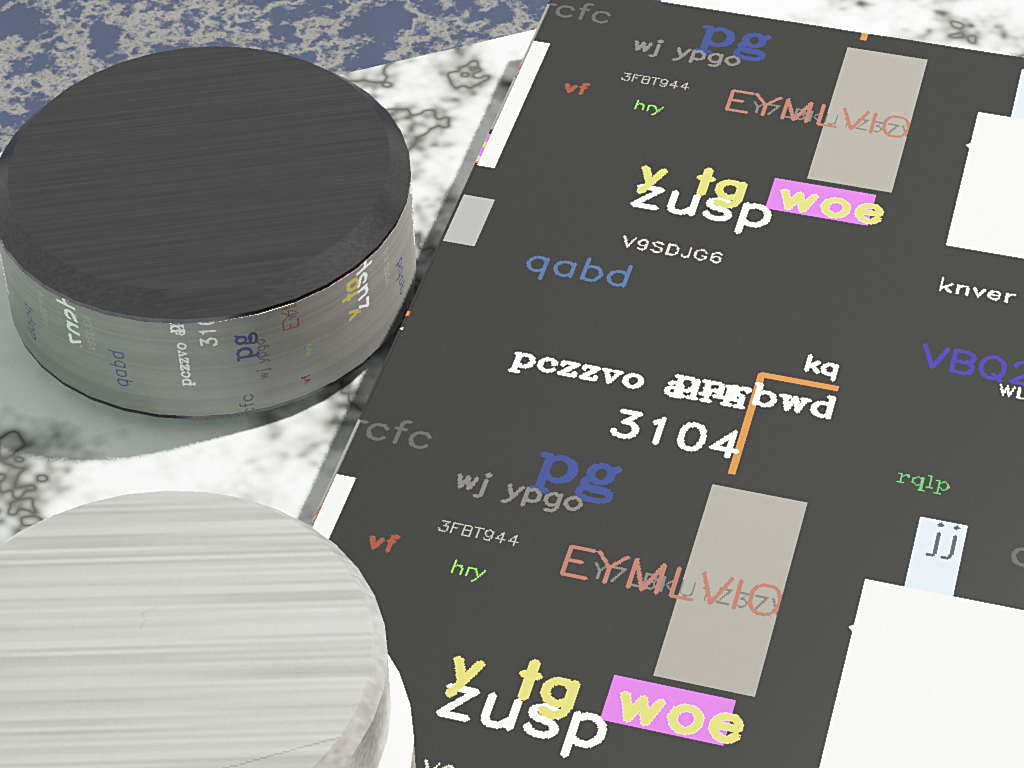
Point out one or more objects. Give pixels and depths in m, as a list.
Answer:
- can [207,232]: 0.501 m

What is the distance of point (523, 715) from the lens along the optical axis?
43.4 cm

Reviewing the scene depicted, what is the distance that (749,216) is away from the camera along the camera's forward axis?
52.6cm

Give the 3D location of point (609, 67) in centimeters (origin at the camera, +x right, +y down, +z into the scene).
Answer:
(2.1, -6.9, 56.3)

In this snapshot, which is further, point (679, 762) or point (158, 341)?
point (158, 341)

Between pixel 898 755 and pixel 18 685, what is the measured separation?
159 mm

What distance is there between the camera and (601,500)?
470 mm

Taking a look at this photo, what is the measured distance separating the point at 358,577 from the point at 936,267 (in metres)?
0.200

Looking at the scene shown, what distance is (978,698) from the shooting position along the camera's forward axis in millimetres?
436

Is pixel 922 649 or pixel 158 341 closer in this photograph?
pixel 922 649

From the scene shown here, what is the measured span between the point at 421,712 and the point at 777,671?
0.062 m

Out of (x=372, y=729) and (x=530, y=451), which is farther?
(x=530, y=451)

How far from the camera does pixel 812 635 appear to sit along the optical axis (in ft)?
1.464

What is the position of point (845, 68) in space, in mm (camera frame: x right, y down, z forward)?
(73, -69, 561)

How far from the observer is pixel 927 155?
1.770 ft

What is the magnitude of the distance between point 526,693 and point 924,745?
0.068 metres

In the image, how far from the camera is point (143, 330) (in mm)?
492

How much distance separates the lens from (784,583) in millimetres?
455
